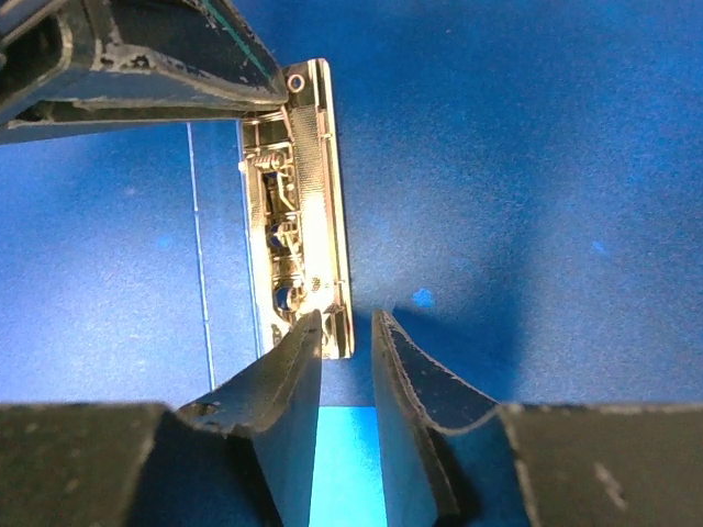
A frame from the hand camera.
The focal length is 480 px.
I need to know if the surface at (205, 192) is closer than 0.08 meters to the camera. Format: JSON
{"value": false}
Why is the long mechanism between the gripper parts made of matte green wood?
The mechanism is not matte green wood; it appears to be shiny, gold-toned metal.
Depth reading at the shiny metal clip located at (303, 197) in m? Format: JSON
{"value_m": 0.160}
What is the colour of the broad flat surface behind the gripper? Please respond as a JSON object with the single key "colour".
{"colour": "blue"}
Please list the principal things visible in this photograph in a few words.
Metal clip mechanism, blue surface, dark gripper fingers
